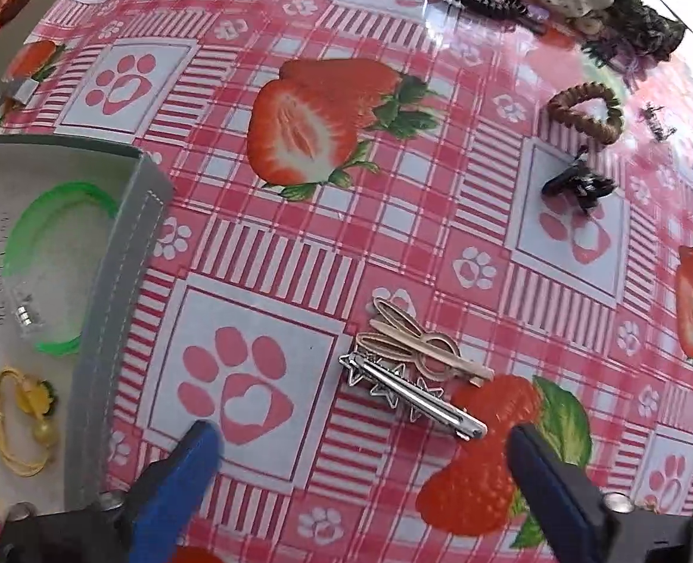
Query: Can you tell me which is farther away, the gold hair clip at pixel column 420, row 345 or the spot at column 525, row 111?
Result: I'd go with the spot at column 525, row 111.
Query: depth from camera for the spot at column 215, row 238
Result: Approximately 14.5 cm.
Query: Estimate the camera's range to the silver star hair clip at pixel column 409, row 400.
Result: Looks like 13.2 cm.
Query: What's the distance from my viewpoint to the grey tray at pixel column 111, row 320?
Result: Looks like 11.7 cm.
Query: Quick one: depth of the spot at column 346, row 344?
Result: Estimated at 14.0 cm.
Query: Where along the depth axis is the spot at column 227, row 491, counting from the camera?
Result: The camera is 12.6 cm from the spot at column 227, row 491.
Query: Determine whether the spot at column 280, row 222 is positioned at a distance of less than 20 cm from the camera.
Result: Yes
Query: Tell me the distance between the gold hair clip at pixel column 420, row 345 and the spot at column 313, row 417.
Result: Around 5.0 cm, point to point.
